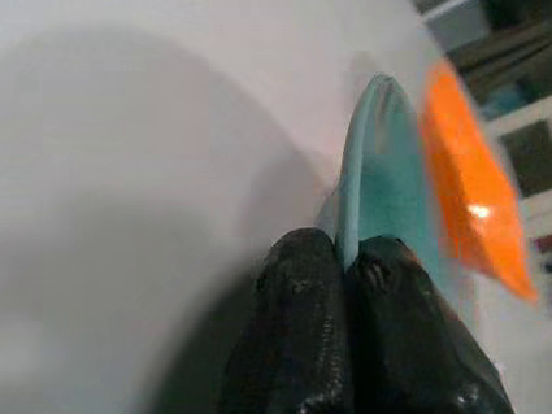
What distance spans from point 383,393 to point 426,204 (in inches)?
7.53

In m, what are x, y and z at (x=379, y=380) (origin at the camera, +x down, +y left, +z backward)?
(0.021, -0.013, -0.063)

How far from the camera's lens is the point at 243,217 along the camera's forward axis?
7.05 inches

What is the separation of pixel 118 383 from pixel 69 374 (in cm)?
1.2

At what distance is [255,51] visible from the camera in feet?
0.746

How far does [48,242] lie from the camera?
11.3 cm

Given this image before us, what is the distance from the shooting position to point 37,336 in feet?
0.341

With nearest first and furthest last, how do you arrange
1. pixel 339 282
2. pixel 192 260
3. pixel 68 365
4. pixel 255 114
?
1. pixel 339 282
2. pixel 68 365
3. pixel 192 260
4. pixel 255 114

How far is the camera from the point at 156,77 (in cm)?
16.6

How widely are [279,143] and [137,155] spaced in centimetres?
8.4

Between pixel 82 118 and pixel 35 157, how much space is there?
2.0 centimetres

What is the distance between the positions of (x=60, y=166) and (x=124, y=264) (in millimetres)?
27

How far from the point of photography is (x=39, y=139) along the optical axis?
0.400 feet

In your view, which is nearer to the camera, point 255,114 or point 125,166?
point 125,166

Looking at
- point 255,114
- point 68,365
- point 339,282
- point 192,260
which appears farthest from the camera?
point 255,114

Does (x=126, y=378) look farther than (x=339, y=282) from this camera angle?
Yes

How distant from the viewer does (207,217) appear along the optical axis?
161 mm

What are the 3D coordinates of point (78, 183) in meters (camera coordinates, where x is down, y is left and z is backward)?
(-0.005, 0.046, -0.126)

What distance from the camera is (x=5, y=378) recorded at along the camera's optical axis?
9.7cm

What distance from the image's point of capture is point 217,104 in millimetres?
191

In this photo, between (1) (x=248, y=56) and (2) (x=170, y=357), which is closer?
(2) (x=170, y=357)

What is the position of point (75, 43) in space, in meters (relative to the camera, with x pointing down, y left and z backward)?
(-0.043, 0.053, -0.142)

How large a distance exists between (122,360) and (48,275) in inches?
0.96
